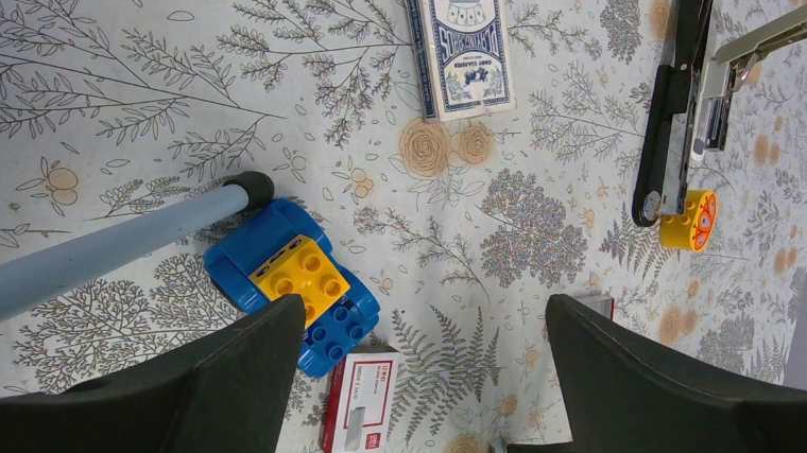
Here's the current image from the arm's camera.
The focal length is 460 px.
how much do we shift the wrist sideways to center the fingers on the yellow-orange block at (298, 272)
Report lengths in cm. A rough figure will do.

Probably 6 cm to the left.

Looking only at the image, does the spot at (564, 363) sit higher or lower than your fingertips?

In the image, the spot at (564, 363) appears lower than the fingertips.

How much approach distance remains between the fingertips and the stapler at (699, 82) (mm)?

301 mm forward.

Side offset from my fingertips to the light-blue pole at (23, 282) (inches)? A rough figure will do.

From here, 4 in to the left.

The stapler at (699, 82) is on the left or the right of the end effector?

It's right for the stapler at (699, 82).

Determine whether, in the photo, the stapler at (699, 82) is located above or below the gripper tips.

In the photo, the stapler at (699, 82) is above the gripper tips.

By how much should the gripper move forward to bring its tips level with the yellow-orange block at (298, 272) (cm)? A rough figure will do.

Around 4 cm forward.

